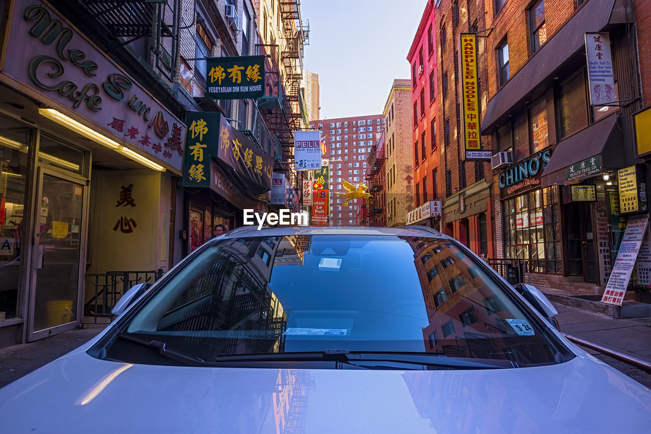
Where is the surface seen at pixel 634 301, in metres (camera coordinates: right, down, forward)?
(6.85, 1.88, 9.12)

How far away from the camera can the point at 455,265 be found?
7.64ft

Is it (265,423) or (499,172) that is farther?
(499,172)

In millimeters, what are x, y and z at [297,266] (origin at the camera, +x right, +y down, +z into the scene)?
(-156, 280, 2312)

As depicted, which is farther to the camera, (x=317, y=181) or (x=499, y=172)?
(x=317, y=181)

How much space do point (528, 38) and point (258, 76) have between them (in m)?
10.2

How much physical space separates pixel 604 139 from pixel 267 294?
34.5ft

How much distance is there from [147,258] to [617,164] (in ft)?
36.3

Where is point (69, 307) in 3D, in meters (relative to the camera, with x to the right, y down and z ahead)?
(-4.64, 1.63, 7.47)

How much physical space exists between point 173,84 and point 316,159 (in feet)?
47.7

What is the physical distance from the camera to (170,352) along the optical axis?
5.43ft

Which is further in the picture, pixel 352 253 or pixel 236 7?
pixel 236 7

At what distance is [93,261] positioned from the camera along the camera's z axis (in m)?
9.43

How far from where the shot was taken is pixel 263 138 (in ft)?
71.8

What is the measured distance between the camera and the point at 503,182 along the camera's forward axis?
668 inches

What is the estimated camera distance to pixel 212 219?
14297 millimetres

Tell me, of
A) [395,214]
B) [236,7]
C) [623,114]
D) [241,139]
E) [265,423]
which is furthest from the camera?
[395,214]

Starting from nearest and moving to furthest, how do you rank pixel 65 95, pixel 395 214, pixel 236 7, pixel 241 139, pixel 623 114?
pixel 65 95
pixel 623 114
pixel 241 139
pixel 236 7
pixel 395 214

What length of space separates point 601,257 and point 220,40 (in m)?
14.0

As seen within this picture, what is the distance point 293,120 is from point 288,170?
15.5 feet

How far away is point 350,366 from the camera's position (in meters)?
1.55

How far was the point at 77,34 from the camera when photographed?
5.87m

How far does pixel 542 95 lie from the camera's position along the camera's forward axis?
14102mm
